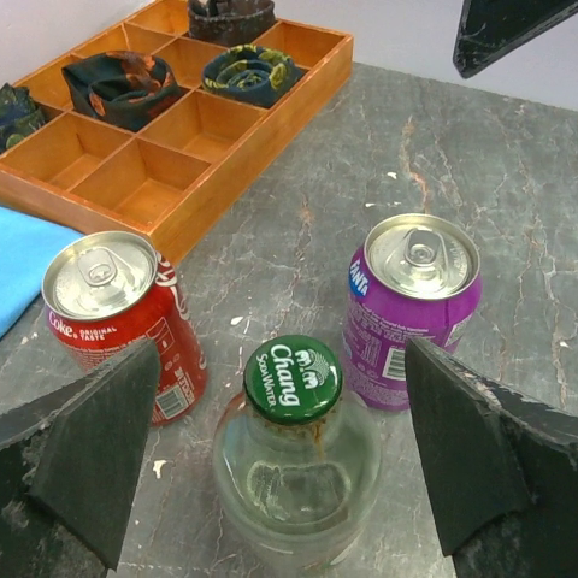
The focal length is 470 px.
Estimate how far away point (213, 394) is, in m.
0.305
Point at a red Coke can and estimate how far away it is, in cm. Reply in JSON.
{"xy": [113, 295], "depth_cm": 21.3}
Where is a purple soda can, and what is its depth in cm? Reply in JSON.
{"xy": [416, 279], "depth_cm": 21.4}
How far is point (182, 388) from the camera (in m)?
0.269
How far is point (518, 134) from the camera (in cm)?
46.9
